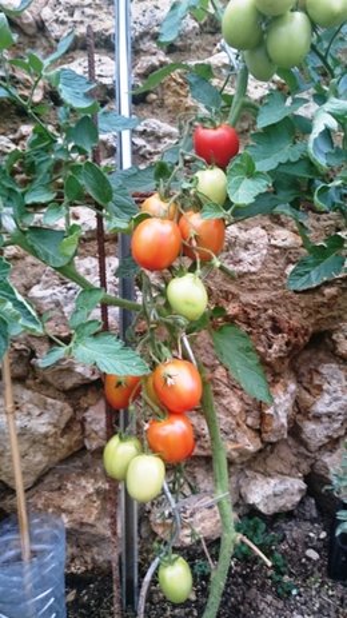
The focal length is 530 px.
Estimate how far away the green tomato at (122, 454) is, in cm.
65.8
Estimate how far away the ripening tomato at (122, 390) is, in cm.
69.1
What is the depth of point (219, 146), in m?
0.629
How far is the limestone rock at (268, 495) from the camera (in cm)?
109.6
